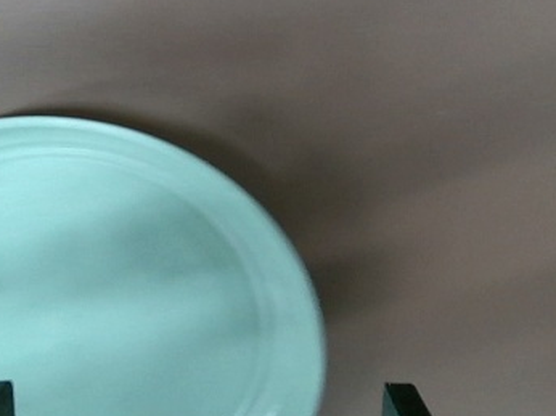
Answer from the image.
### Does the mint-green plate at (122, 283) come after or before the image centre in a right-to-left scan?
After

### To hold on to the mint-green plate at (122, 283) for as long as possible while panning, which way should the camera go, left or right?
Left

